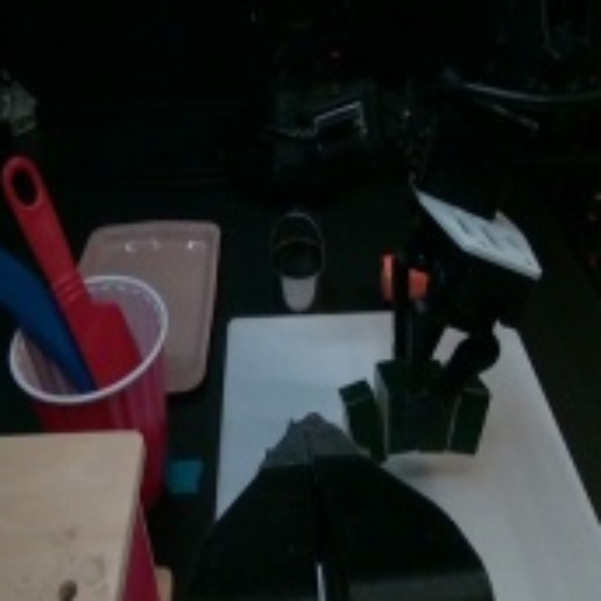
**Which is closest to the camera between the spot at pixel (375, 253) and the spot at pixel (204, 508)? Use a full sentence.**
Between the spot at pixel (375, 253) and the spot at pixel (204, 508), the lens is nearest to the spot at pixel (204, 508).

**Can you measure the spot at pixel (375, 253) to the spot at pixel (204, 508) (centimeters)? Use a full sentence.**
As the crow flies, the spot at pixel (375, 253) to the spot at pixel (204, 508) is 27.5 cm.

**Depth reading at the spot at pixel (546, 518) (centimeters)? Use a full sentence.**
In camera coordinates, the spot at pixel (546, 518) has a depth of 32.7 cm.

